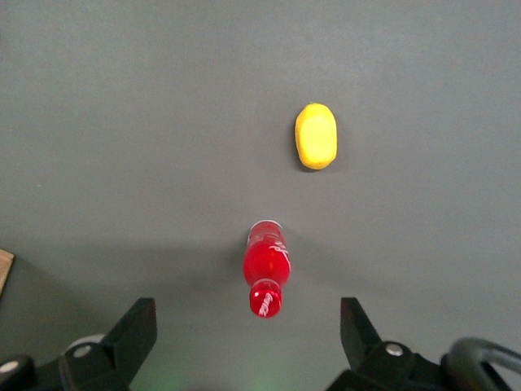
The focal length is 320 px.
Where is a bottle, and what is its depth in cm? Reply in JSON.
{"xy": [266, 266], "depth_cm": 29.9}
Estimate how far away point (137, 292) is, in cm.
45.9
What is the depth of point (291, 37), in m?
0.401
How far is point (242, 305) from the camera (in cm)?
46.5
